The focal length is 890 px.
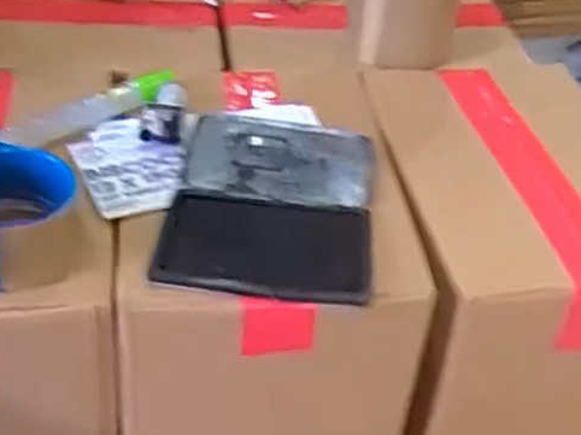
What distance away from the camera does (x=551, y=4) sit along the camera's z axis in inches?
57.07

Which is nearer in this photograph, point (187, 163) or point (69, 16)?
point (187, 163)

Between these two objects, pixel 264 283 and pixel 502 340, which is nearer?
pixel 264 283

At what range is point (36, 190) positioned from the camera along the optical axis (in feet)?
1.879

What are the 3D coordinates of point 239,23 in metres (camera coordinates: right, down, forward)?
(-0.049, -0.184, 0.832)

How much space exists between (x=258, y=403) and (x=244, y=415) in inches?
0.61

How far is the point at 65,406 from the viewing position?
23.70 inches

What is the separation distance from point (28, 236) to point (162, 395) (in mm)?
139

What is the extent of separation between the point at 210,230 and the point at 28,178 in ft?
0.399

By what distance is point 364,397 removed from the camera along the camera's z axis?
0.653m

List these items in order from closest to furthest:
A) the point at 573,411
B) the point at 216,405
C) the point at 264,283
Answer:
the point at 264,283, the point at 216,405, the point at 573,411

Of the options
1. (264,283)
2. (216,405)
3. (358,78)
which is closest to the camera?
(264,283)

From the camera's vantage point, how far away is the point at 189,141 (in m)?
0.665

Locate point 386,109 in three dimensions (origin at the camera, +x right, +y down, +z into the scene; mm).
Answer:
(83, -94, 765)

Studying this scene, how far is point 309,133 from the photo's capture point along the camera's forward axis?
0.690 m

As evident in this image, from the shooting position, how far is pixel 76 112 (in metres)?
0.660

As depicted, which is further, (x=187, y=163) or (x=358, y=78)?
(x=358, y=78)

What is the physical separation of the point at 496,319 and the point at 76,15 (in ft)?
1.557

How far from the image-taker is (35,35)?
0.785 meters

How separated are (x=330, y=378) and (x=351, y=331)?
0.052 metres

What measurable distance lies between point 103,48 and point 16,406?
332mm

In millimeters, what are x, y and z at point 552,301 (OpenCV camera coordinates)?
(174, 56, 590)

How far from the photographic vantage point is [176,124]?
0.660 metres
